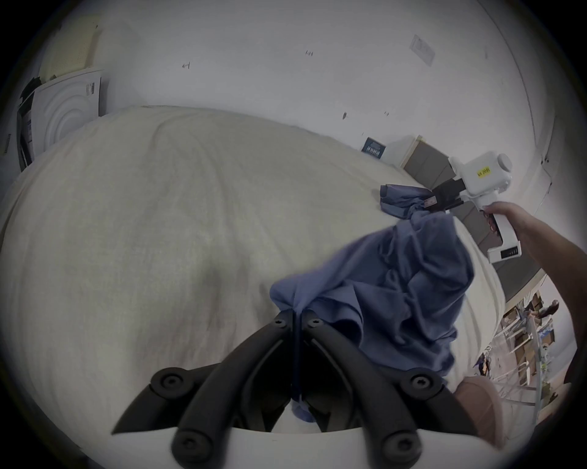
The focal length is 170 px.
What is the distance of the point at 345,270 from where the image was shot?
0.558 feet

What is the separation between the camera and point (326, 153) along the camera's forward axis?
1.865ft

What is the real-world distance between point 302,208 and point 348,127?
3.215 feet

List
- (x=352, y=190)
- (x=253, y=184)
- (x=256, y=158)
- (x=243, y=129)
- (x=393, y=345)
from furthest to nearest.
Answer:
(x=243, y=129)
(x=352, y=190)
(x=256, y=158)
(x=253, y=184)
(x=393, y=345)

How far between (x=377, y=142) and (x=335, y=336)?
4.281 ft

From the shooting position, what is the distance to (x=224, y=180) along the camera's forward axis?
253 millimetres

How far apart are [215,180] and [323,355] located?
0.263 meters

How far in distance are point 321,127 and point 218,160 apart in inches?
34.30

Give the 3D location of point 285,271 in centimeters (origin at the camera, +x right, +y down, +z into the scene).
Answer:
(-0.9, 3.9, 18.3)

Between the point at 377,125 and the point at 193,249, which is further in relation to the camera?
the point at 377,125

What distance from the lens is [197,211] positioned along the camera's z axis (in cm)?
19.3

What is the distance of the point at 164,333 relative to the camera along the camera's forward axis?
0.323 ft

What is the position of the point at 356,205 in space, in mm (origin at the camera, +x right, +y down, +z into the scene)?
(134, -64, 353)

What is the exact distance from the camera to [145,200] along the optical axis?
0.171 metres

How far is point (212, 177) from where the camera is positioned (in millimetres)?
248

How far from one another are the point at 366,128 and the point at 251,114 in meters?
0.735

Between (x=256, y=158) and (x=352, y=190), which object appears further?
(x=352, y=190)

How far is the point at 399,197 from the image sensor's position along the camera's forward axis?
1.219 feet

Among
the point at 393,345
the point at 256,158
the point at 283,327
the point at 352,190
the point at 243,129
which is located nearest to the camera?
the point at 283,327

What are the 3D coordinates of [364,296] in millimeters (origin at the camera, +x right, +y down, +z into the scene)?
(71, 61, 159)

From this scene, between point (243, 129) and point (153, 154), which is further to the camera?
point (243, 129)

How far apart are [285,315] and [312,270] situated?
4.03 inches

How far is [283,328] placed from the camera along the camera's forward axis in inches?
3.30
